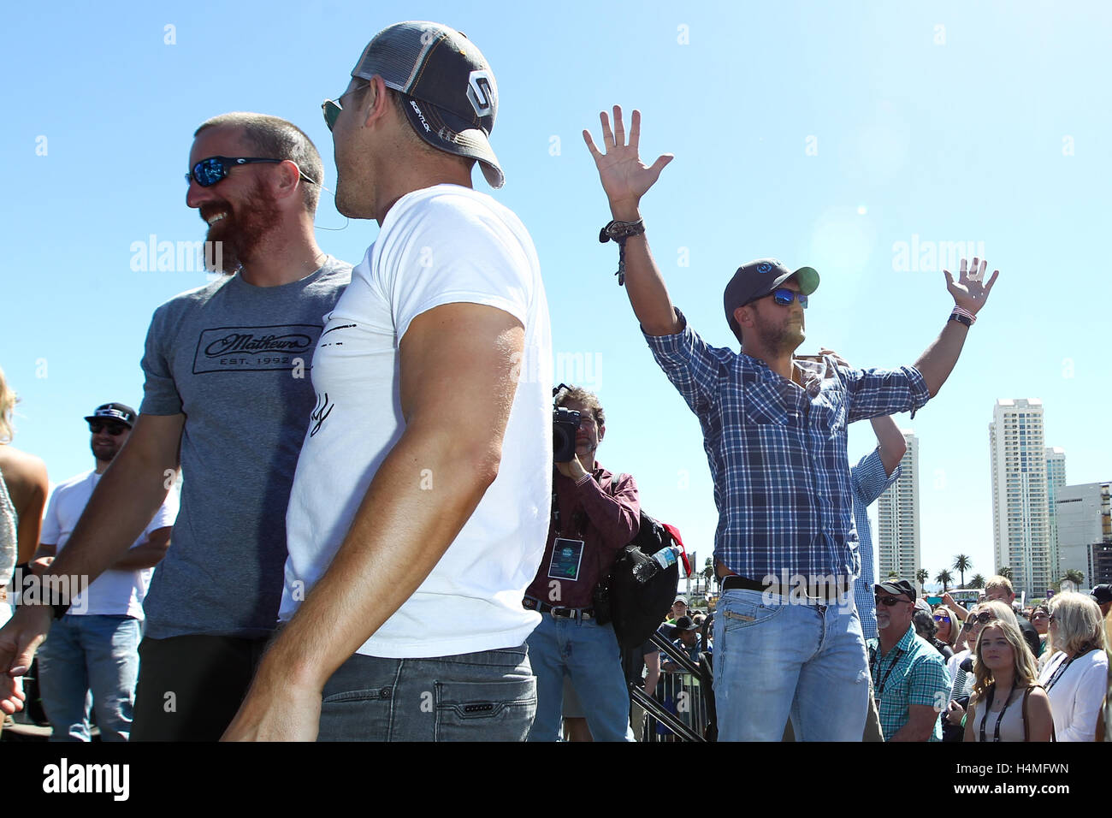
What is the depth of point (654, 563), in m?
4.947
